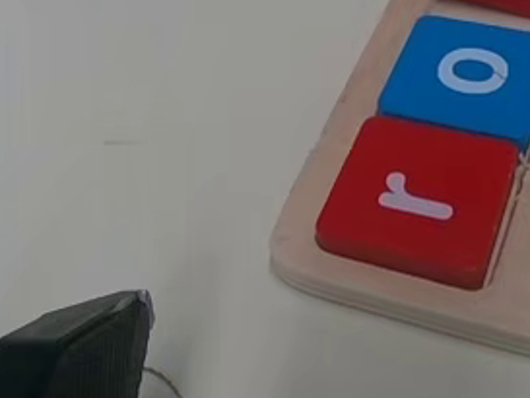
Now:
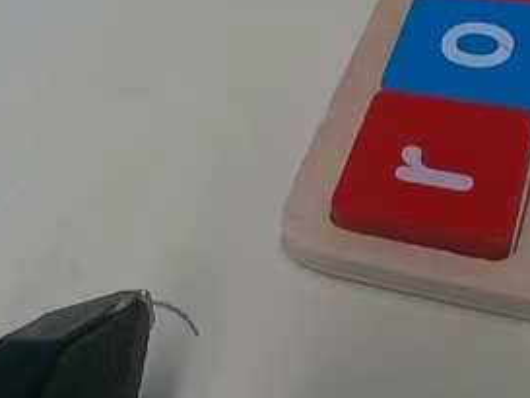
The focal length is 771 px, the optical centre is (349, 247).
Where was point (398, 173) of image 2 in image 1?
[382, 199]
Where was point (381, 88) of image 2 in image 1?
[375, 111]
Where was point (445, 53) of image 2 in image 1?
[441, 78]
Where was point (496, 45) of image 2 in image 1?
[490, 72]
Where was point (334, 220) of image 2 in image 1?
[319, 244]
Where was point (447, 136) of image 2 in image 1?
[432, 164]
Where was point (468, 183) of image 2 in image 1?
[448, 212]
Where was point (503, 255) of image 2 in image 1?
[479, 285]
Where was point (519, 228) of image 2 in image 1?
[496, 258]
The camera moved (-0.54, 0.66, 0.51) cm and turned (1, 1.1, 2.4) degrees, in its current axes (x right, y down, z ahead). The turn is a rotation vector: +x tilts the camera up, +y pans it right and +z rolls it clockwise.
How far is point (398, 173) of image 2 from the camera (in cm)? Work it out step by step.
Match in image 1: (382, 199)
Lens distortion: small
Corrected for the turn = (382, 199) rotated by (-1, -1.1, -2.4) degrees = (365, 211)
Disparity in y = 211 − 173 = 38 px
Pixels from centre = 211 − 247 = -36 px
Depth = (focal length × move down − pixels from centre × move ahead) / disparity = (771 × 0.66 − (-36) × 0.51) / 38 = (508.86 − (-18.36)) / 38 = 527.22 / 38 = 13.9 cm
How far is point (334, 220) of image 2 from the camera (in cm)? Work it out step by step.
Match in image 1: (319, 244)
Lens distortion: small
Corrected for the turn = (319, 244) rotated by (-1, -1.1, -2.4) degrees = (304, 259)
Disparity in y = 259 − 220 = 39 px
Pixels from centre = 259 − 247 = 12 px
Depth = (focal length × move down − pixels from centre × move ahead) / disparity = (771 × 0.66 − 12 × 0.51) / 39 = (508.86 − 6.12) / 39 = 502.74 / 39 = 12.9 cm
